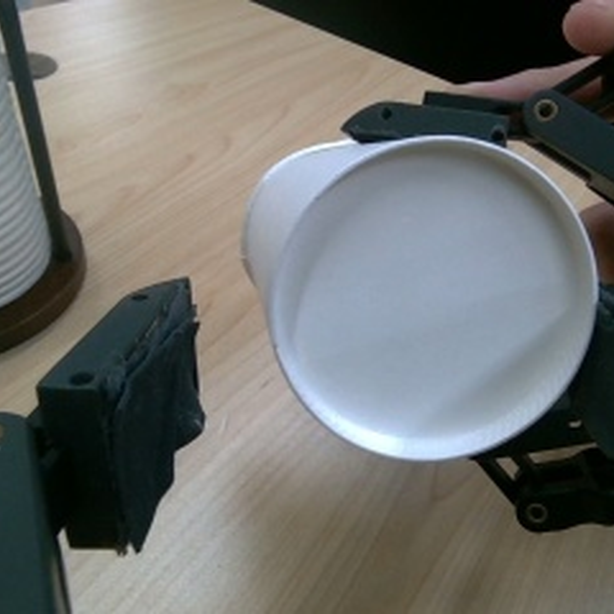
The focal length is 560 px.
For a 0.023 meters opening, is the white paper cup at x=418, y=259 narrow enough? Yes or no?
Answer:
No.
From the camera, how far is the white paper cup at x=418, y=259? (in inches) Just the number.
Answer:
3.8
